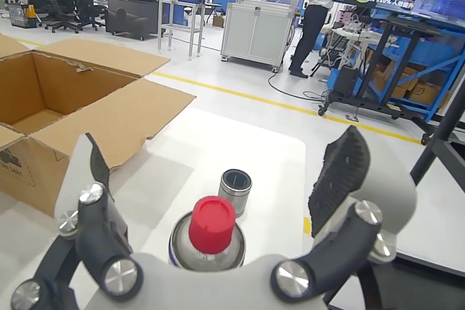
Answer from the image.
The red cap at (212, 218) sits 17 centimetres from the camera.
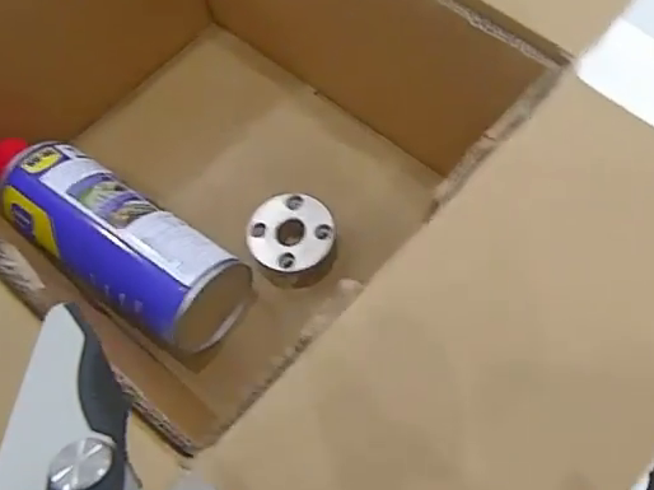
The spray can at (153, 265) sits 34 centimetres from the camera.
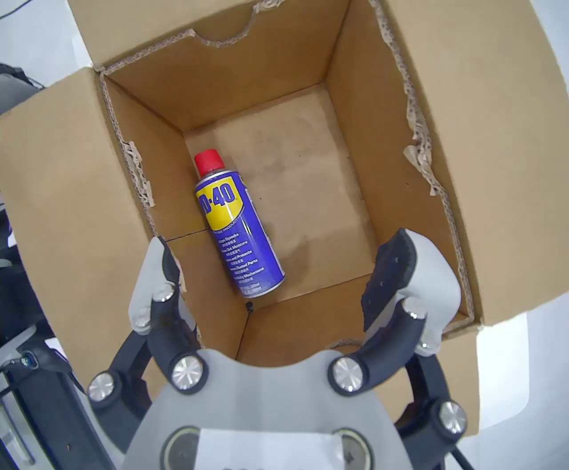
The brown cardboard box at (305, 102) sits 30 centimetres from the camera.
